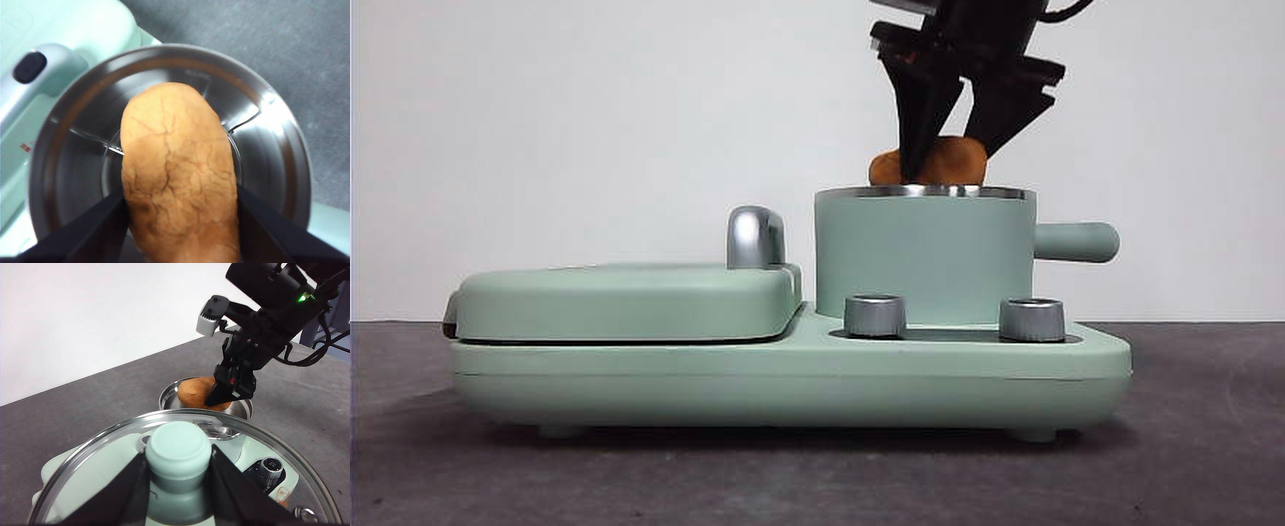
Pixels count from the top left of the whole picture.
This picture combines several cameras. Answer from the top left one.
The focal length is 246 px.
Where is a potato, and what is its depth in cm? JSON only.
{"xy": [177, 170], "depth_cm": 9.2}
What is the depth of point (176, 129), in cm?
9.7
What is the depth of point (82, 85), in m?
0.141
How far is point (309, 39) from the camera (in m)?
0.298
